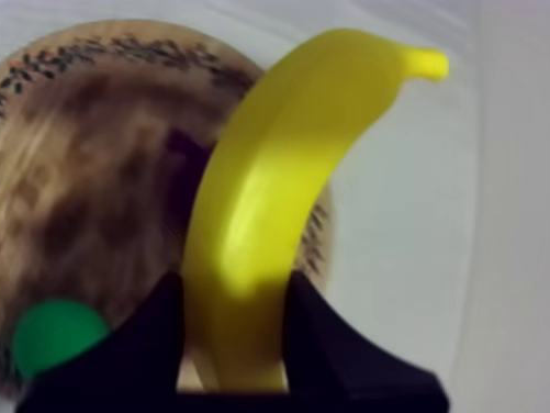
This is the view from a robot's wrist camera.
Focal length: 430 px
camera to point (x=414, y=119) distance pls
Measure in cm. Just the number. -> 39.3
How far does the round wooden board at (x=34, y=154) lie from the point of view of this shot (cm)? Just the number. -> 24.5
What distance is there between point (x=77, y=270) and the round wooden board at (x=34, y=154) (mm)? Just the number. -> 83
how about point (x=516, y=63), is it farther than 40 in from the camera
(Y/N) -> N.
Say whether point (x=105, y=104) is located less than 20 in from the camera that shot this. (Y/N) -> Y.
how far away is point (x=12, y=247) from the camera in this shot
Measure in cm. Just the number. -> 24.1
